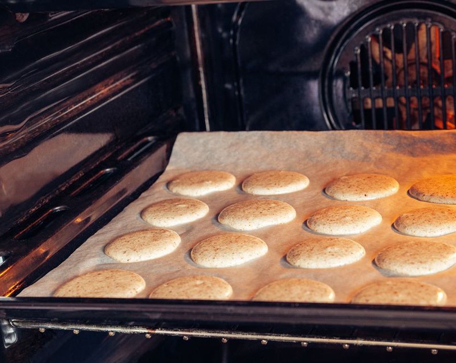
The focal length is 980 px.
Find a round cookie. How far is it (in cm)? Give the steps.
Position in the image: (401, 293)
Edges: (356, 294), (445, 294)
Size in the image = 445 - 356 = 89 px
True size ≈ 5.8 cm
Distance from the camera = focal length * true size / size in the image = 980 * 5.8 / 89 = 63.9 cm
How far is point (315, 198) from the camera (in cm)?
82.6
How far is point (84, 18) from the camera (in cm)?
79.6
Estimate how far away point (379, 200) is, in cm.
80.2
